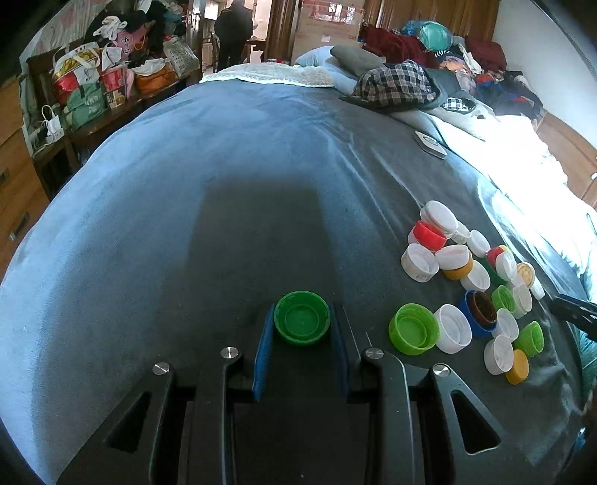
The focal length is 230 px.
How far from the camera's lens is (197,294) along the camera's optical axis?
117 mm

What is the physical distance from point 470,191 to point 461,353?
1.001 ft

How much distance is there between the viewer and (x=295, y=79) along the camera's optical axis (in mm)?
578

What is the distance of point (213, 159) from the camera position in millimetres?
205

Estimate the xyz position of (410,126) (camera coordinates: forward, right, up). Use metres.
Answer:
(0.484, 0.292, 0.332)

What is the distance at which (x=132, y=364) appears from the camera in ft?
0.271

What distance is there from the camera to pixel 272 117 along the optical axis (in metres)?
0.305

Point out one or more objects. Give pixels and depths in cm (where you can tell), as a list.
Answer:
- dark green bottle cap (302, 322): 11.4 cm
- dark blanket (223, 231): 14.9 cm
- standing person (233, 26)
- shelf (113, 118)

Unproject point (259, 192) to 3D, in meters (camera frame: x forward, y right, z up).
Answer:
(0.182, -0.032, 0.050)

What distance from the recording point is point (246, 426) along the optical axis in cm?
8.0

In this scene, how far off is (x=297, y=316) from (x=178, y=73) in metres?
1.640

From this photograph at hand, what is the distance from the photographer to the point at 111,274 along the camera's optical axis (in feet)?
0.363

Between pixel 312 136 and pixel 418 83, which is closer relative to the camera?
pixel 312 136

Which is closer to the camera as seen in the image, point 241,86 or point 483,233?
point 483,233

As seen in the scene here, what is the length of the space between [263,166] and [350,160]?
10.7 cm

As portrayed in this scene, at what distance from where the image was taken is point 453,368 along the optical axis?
106 mm

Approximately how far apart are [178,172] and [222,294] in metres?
0.138

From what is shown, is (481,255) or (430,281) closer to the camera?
(430,281)
